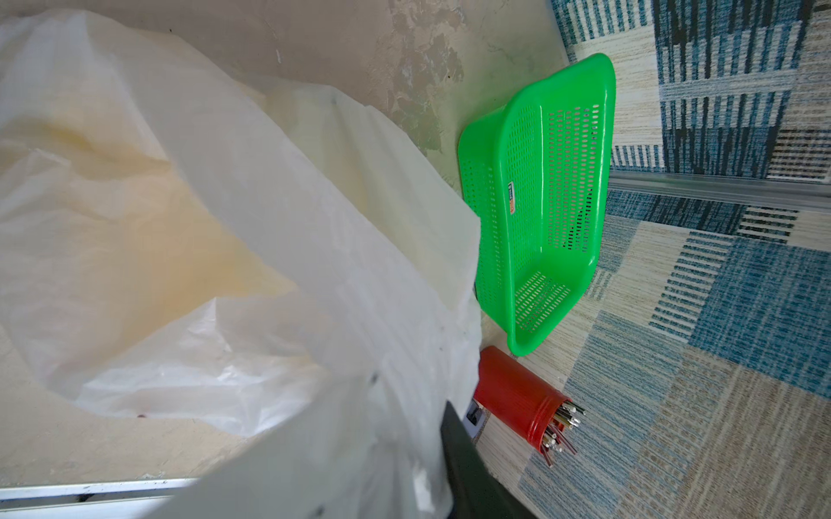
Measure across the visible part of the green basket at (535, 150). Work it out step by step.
Physical size ≈ 35.4 cm
Opposite edges: (517, 354), (540, 81)
Size in the image = √((540 - 517)² + (354 - 81)²) = 274 px
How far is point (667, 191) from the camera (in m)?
0.641
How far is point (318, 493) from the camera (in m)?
0.061
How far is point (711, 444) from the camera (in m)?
0.472
